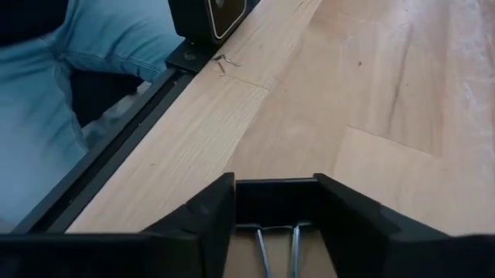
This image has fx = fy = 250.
1. Is the separation between the small black binder clip at [276, 202] and the tool tip below 3 cm? Write 1 for yes and 0 for no.
1
